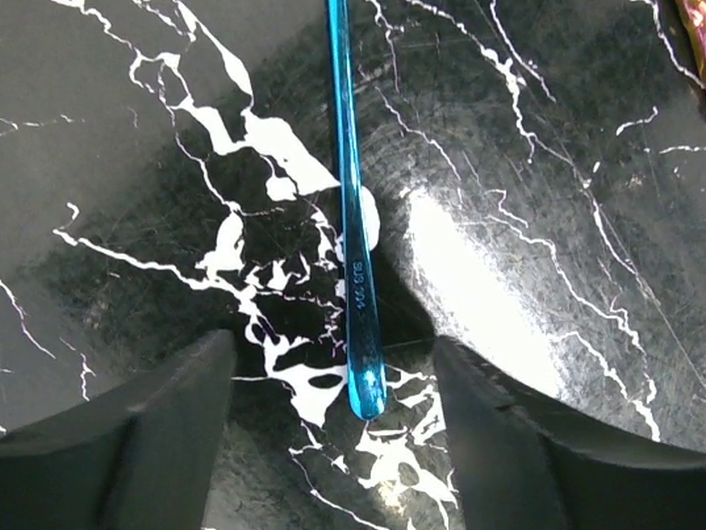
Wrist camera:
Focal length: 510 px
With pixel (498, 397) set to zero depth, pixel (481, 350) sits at 6.3 cm.
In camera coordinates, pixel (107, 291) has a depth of 14.6 cm.
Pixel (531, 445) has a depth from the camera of 7.8 cm.
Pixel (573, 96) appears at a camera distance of 14.7 cm.
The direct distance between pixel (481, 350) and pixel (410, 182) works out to 5.7 cm.
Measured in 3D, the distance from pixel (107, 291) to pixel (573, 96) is 14.5 cm.
